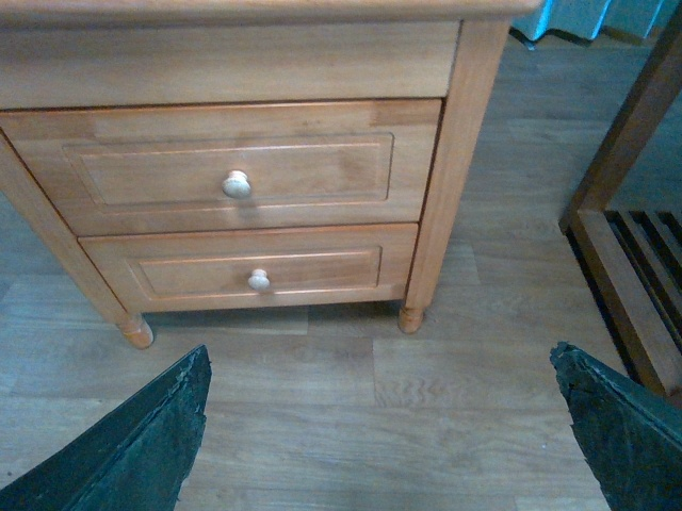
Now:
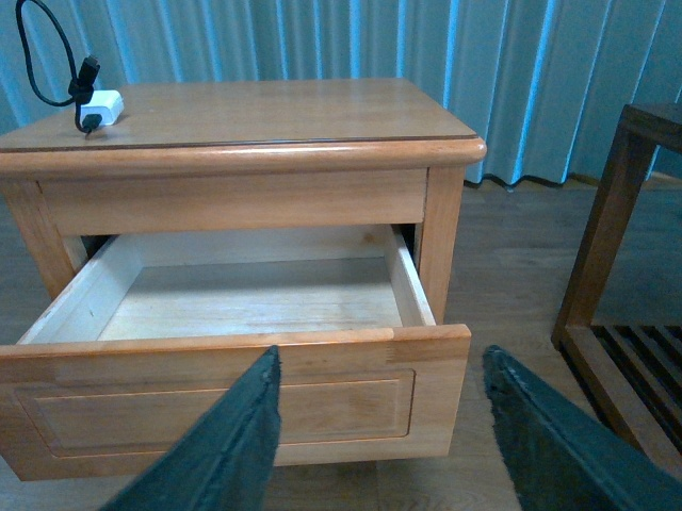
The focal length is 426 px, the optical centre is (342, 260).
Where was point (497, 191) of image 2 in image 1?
[515, 48]
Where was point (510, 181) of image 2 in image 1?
[533, 36]
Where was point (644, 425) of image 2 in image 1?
[643, 314]
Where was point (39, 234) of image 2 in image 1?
out of view
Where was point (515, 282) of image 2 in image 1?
[526, 158]
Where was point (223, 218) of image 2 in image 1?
[194, 88]
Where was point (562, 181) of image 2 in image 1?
[592, 37]
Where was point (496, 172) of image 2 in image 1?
[517, 25]
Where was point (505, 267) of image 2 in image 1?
[517, 141]
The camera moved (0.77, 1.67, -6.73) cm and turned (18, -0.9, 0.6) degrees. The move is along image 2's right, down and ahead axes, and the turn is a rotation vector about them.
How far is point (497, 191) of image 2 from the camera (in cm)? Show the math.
Match in image 1: (515, 48)
Lens distortion: small
Without the rotation = (515, 48) rotated by (-18, 0.9, -0.6) degrees = (504, 194)
Disparity in x = 504 - 497 = 7 px, too small to triangulate
Estimated depth ≈ 158.6 cm
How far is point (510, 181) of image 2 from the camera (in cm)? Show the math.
Match in image 1: (533, 36)
Lens distortion: small
Without the rotation = (533, 36) rotated by (-18, 0.9, -0.6) degrees = (519, 184)
Disparity in x = 519 - 510 = 9 px, too small to triangulate
Estimated depth ≈ 161.1 cm
